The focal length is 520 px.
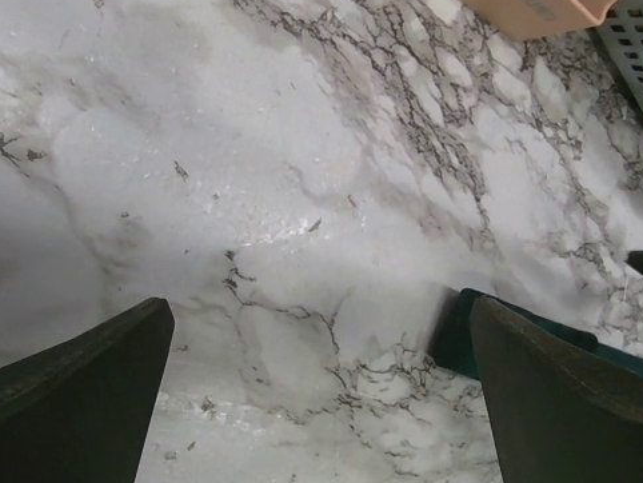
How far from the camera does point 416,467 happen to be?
0.251 metres

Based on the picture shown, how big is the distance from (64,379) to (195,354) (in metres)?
0.087

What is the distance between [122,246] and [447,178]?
0.144 metres

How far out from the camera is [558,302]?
304mm

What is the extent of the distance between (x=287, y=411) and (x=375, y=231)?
0.263ft

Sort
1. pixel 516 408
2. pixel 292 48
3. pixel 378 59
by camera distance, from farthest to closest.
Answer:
pixel 378 59 → pixel 292 48 → pixel 516 408

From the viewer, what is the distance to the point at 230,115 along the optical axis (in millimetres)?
177

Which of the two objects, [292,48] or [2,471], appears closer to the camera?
[2,471]

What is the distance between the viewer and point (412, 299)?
0.771 ft

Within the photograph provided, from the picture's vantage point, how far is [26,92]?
0.144 m

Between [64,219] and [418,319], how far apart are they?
6.00 inches

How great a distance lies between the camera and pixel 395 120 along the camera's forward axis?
21.7 centimetres

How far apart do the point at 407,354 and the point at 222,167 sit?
0.121 meters

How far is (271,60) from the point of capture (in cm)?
18.2

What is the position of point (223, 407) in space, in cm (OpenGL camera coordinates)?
(-3.5, -5.9, -18.8)

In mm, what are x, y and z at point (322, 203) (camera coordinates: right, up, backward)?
(0, 15, -201)

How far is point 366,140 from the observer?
0.210m

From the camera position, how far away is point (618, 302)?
13.67 inches

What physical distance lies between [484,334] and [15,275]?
0.423ft

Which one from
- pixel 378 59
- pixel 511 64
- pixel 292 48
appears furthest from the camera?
pixel 511 64

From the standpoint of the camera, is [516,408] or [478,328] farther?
[478,328]

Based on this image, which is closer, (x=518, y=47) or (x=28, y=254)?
(x=28, y=254)

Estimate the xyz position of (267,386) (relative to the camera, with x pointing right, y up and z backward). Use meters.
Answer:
(-0.020, -0.054, -0.197)
